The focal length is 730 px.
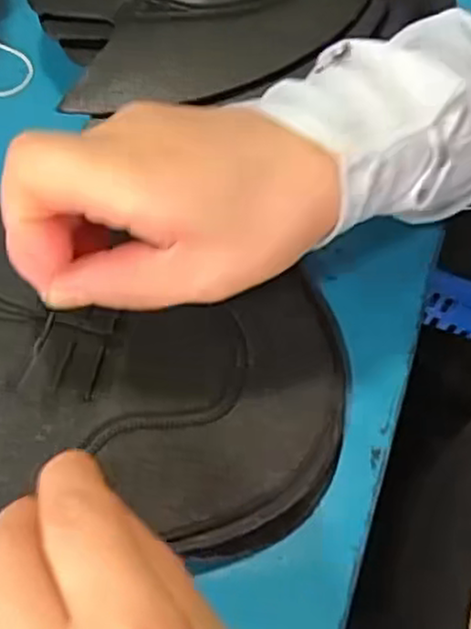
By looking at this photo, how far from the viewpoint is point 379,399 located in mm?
316

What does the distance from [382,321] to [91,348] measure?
128mm

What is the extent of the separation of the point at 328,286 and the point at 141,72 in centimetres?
13.6

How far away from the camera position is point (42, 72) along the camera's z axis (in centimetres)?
38.2

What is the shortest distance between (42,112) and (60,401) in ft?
0.561

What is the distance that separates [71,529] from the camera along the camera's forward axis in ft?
0.607

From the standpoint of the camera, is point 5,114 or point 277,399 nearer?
point 277,399

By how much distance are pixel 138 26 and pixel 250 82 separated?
66 millimetres

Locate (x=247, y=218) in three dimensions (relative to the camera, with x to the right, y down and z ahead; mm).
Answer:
(3, -30, 230)

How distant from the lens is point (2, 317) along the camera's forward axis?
0.289 m

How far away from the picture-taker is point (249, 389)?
28.6 cm

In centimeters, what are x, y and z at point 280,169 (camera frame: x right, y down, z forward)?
(1.4, -4.5, 22.7)

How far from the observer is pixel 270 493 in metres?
0.271

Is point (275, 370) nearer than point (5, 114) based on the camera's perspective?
Yes

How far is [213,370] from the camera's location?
0.289m

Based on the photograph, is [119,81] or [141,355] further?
[119,81]

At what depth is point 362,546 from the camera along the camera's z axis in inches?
11.23

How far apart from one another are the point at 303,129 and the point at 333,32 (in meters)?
0.146

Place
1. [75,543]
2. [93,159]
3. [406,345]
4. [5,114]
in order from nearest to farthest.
[75,543]
[93,159]
[406,345]
[5,114]

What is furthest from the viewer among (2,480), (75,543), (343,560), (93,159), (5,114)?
(5,114)

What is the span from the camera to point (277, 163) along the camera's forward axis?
22.6 cm

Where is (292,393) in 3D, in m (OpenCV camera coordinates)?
(0.021, 0.030, 0.288)

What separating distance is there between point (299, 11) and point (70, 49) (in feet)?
0.384
